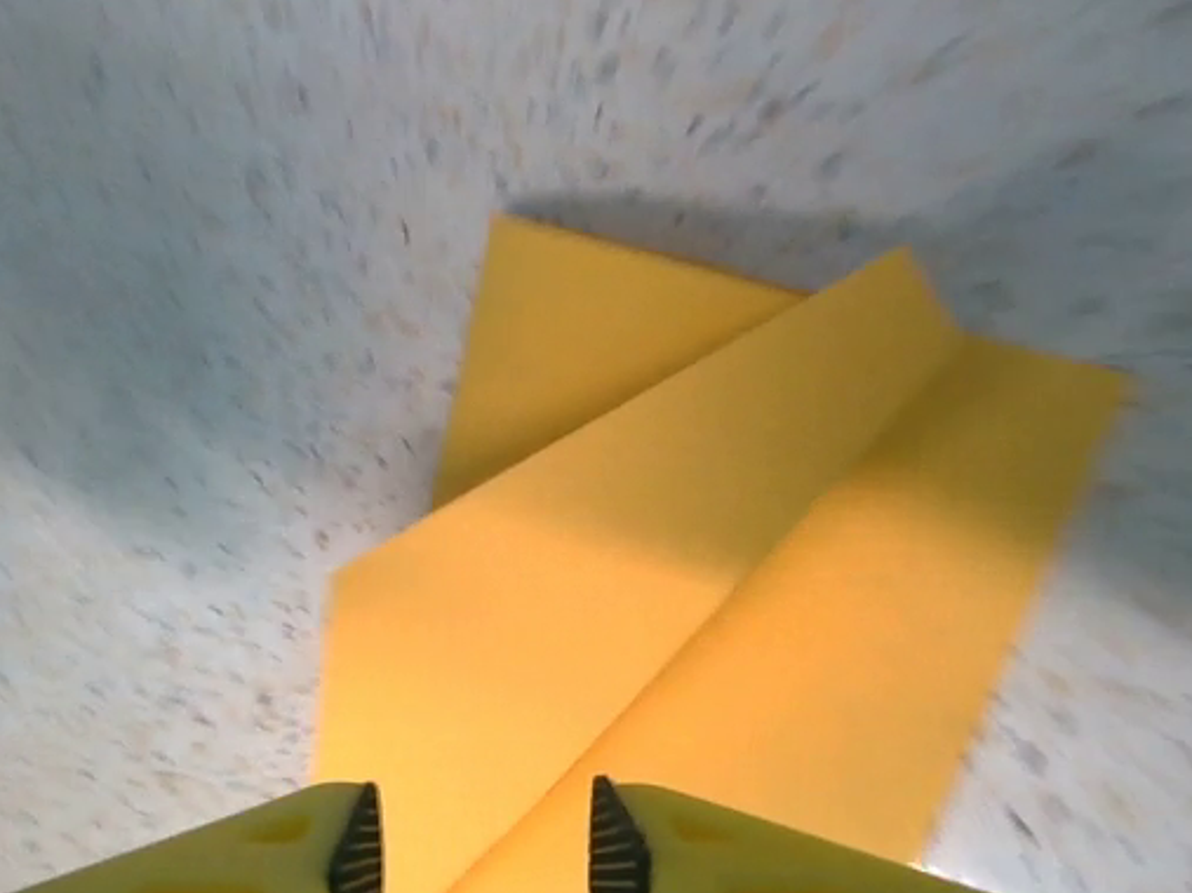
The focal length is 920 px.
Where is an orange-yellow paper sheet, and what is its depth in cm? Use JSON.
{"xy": [730, 558], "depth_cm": 12.5}
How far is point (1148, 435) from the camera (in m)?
0.115
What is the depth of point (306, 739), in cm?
20.9
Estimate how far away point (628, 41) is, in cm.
14.8
